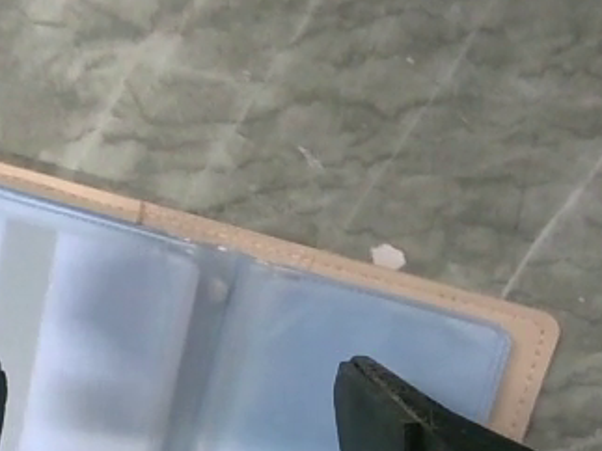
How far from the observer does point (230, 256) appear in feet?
0.577

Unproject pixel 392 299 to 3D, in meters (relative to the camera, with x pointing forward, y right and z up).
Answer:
(0.177, 0.021, -0.018)

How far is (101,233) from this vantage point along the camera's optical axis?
173 mm

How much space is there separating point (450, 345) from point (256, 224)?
0.177ft

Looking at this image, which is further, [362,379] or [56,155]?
[56,155]

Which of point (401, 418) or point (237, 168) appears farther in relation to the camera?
point (237, 168)

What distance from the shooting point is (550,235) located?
177mm

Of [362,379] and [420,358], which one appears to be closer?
[362,379]

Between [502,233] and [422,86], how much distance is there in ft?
0.126

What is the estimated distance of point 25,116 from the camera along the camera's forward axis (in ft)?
0.578

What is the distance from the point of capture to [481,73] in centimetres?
17.5

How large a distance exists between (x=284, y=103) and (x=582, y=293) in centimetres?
8.2

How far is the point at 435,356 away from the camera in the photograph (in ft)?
0.582

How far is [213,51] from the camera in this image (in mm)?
175

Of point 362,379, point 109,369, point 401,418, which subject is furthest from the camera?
point 109,369

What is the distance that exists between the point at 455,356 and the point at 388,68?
0.069 metres

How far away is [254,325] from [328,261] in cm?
2.4

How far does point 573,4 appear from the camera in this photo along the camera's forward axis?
0.571 ft

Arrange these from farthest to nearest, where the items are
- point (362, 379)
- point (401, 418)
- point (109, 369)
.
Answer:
point (109, 369)
point (362, 379)
point (401, 418)

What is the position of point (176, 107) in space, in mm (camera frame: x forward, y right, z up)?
(176, -30, 28)

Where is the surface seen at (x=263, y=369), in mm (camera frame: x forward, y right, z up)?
(178, -9, -35)

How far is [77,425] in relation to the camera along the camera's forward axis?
174mm

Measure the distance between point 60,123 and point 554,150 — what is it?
11.6cm
